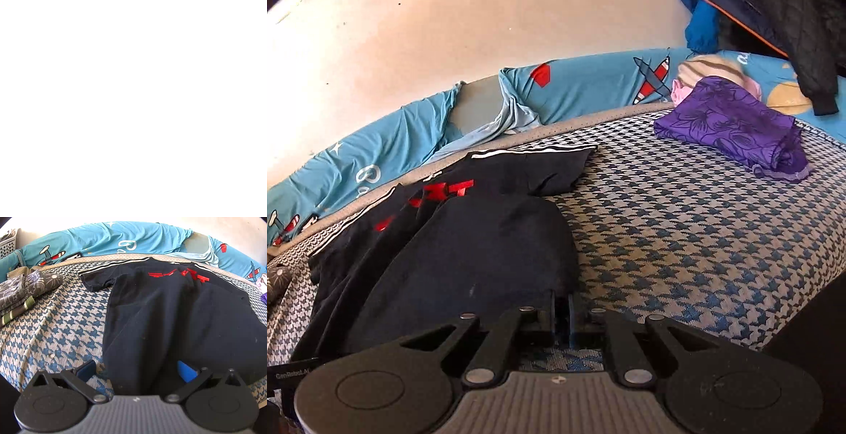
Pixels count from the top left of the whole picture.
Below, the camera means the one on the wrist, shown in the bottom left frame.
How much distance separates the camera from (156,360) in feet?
0.440

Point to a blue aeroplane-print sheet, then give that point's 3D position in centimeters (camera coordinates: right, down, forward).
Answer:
(100,239), at (-14.7, -37.9, 38.6)

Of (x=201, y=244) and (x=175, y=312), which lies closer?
(x=175, y=312)

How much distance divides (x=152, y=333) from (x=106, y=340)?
0.065 meters

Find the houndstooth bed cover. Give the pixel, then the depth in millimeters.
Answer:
(58, 325), 189 millimeters

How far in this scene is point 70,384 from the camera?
7.1cm

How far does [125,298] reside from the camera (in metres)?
0.232

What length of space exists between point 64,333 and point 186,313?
204 mm

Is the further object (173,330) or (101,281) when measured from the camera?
(101,281)

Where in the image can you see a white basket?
(6,245)

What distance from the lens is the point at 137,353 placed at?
0.130 meters

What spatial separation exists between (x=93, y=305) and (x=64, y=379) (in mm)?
185

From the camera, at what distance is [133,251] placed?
0.425m

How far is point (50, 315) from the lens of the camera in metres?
0.197

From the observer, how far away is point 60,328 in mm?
185

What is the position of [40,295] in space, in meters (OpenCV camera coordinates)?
(-0.269, -0.102, 0.260)

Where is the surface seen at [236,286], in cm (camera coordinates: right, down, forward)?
(40.6, -18.8, 36.0)

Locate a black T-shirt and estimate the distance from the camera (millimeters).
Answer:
[167, 317], 173 millimeters

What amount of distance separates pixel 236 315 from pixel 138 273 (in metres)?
0.259

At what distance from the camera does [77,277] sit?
1.054 feet

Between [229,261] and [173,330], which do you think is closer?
[173,330]
